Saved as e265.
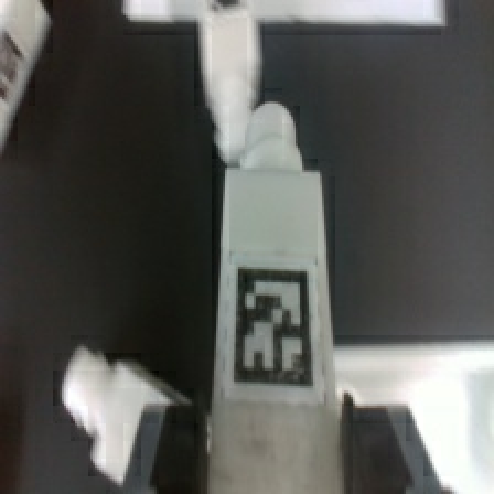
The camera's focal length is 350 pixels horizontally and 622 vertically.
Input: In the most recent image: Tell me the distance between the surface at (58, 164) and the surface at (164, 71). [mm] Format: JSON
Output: {"estimate_mm": 74}
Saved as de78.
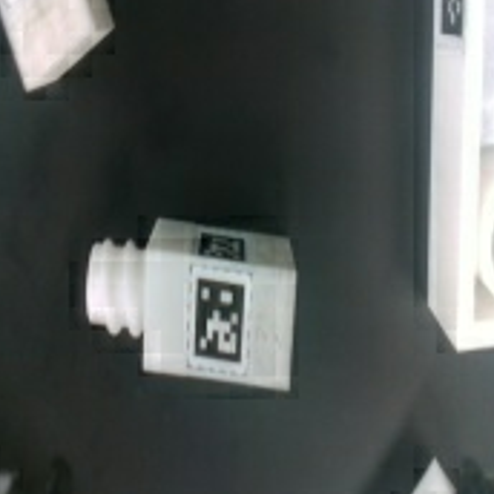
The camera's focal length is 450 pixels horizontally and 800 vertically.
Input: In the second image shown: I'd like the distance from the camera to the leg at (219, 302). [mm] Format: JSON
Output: {"estimate_mm": 187}
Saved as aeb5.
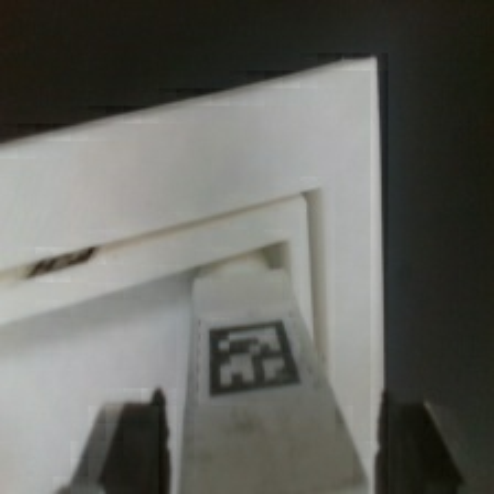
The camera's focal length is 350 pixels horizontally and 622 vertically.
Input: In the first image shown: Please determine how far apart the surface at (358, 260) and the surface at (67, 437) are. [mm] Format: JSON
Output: {"estimate_mm": 183}
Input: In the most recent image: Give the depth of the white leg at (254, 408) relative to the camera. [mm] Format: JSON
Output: {"estimate_mm": 65}
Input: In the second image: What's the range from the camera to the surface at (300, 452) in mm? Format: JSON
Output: {"estimate_mm": 230}
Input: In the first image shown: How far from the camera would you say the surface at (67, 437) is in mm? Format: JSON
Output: {"estimate_mm": 203}
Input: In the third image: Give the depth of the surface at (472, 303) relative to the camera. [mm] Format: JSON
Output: {"estimate_mm": 156}
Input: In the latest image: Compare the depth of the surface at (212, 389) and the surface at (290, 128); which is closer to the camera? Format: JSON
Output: {"estimate": "surface at (212, 389)"}
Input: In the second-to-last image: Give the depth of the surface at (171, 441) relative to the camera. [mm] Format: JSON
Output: {"estimate_mm": 227}
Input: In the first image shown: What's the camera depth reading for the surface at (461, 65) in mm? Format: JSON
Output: {"estimate_mm": 231}
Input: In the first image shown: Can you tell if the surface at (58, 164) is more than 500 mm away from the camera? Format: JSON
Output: {"estimate": false}
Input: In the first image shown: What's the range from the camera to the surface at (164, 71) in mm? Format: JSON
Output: {"estimate_mm": 230}
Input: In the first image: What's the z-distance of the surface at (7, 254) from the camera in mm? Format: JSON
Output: {"estimate_mm": 214}
